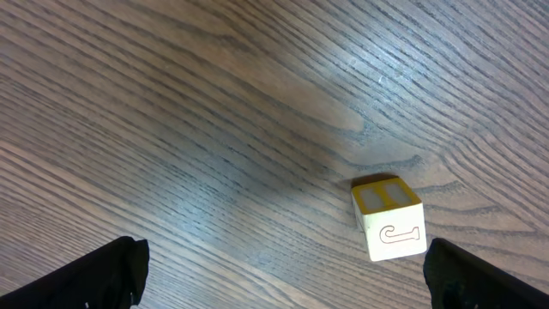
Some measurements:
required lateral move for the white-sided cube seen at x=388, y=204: Right
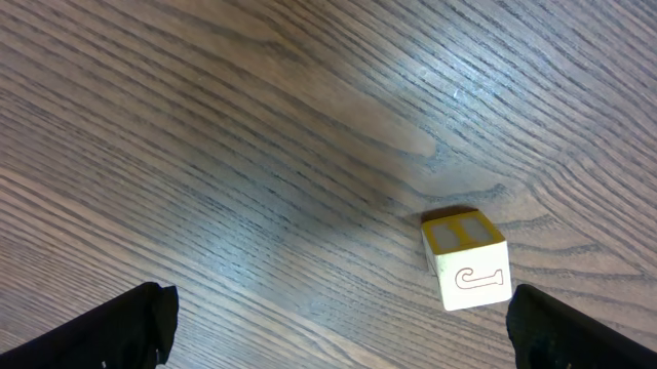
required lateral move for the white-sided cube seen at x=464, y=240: Right
